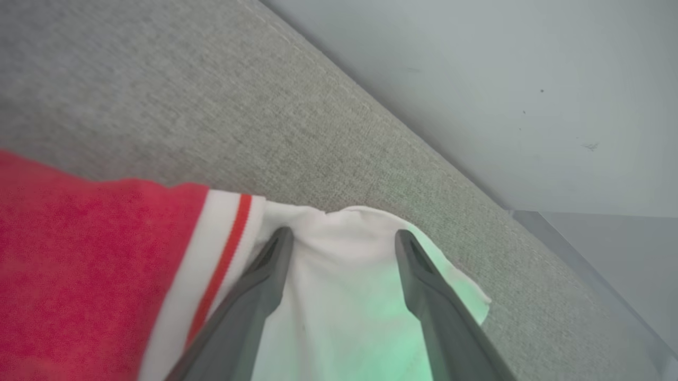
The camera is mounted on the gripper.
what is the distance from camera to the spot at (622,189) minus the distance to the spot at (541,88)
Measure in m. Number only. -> 0.034
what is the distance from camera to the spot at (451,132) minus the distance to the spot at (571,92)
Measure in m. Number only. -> 0.078
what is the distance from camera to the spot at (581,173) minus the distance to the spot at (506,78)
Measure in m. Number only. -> 0.035
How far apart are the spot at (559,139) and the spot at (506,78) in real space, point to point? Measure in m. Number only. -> 0.060
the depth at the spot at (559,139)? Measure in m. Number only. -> 0.169
